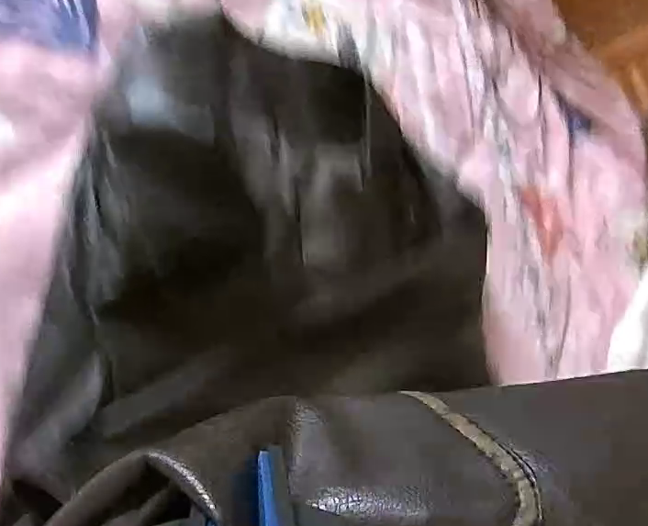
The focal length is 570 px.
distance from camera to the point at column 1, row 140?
about 31 cm
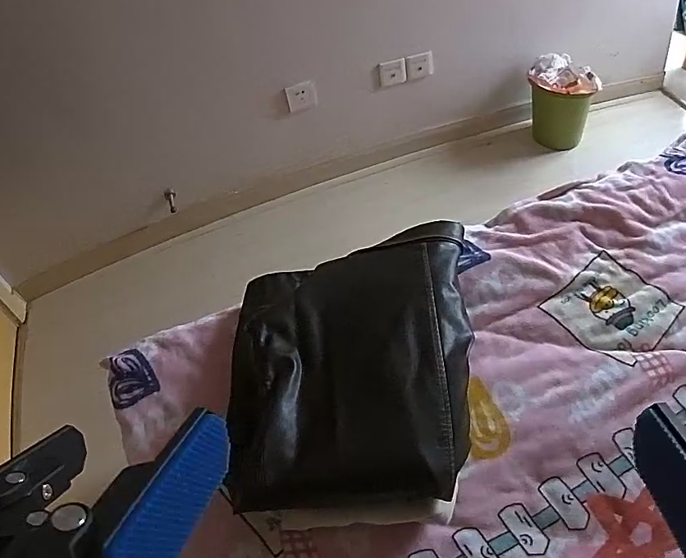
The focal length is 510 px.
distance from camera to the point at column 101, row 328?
about 143 cm
